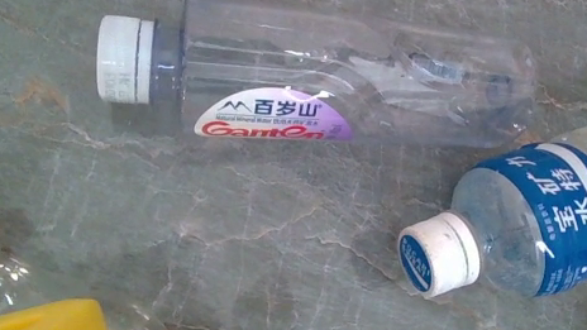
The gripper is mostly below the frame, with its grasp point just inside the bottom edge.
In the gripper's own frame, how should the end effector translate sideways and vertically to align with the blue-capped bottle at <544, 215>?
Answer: right: 0.076 m and down: 0.040 m
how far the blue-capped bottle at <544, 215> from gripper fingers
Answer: ~0.128 m
